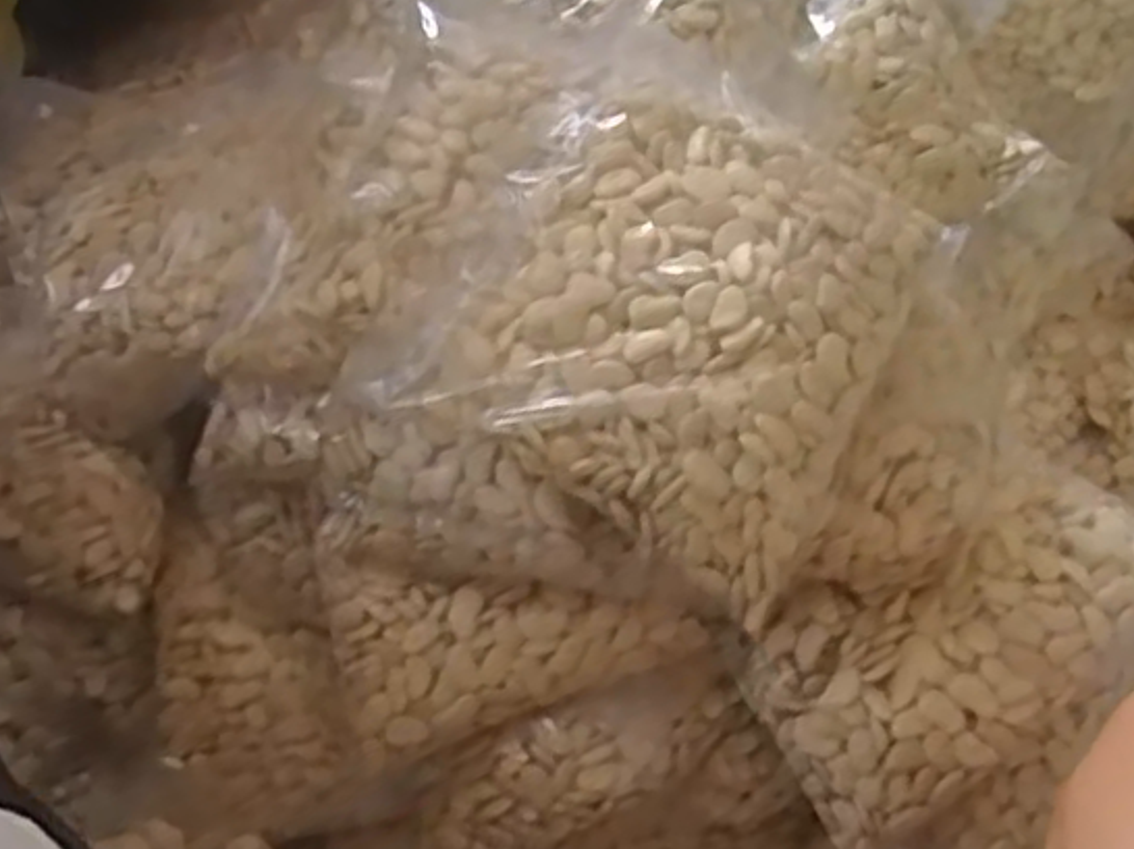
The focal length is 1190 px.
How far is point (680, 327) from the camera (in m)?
0.535
